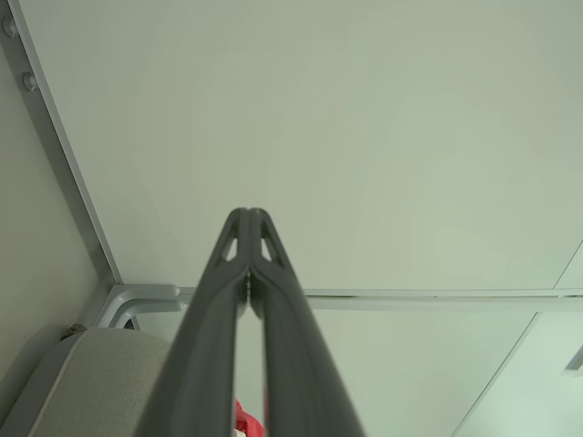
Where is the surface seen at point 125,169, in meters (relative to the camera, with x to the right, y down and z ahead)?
(-0.335, -0.098, 0.632)

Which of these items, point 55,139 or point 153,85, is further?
point 55,139

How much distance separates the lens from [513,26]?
1.661ft

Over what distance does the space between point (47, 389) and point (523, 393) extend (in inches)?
52.20

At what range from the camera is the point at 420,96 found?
1.874 feet

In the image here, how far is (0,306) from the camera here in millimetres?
502

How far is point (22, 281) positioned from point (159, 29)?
52.1 centimetres

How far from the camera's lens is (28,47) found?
0.476 meters

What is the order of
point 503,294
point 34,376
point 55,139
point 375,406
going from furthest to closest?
point 375,406 → point 503,294 → point 55,139 → point 34,376

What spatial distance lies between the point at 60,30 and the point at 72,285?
541 millimetres

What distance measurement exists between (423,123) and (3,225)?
0.754 meters

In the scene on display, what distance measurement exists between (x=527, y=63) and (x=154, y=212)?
71.5 cm

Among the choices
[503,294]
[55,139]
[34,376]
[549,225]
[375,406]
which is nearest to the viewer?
[34,376]

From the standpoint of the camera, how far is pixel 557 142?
62.8 centimetres

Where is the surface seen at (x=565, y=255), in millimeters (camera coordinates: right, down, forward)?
(597, 80, 809)

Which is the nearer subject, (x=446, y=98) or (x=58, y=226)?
(x=446, y=98)

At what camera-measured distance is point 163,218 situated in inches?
28.07

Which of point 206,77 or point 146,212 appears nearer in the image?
point 206,77

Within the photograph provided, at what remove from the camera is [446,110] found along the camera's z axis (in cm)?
58.8

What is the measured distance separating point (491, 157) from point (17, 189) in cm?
86.7

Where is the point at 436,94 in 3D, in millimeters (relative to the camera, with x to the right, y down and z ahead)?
(234, -203, 570)

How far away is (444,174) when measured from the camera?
2.193 feet

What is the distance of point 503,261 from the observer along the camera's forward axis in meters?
0.816
